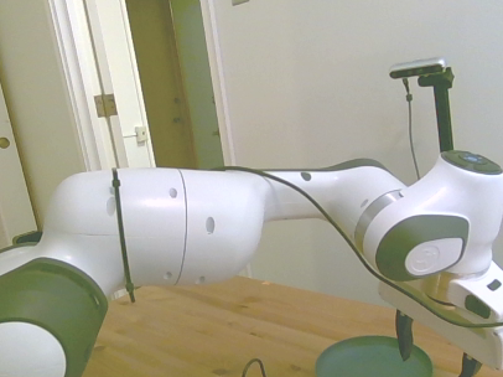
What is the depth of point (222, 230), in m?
0.410
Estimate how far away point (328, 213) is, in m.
0.597
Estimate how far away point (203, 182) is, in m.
0.421
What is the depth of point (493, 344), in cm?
57.9
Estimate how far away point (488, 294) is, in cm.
55.8
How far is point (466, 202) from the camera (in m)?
0.515
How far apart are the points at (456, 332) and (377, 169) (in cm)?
23.4
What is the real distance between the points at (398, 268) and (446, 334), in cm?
18.7
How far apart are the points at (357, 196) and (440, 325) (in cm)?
22.3
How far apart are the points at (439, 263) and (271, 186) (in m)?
0.196
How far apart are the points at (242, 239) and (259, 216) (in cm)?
3.5
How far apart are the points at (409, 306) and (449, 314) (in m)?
0.061
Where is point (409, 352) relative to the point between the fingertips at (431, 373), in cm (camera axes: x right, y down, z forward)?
-2.6, -2.5, 2.1
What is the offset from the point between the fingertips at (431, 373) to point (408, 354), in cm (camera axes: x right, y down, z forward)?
-2.8, -2.3, 2.0
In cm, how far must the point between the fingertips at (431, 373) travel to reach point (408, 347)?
4.8
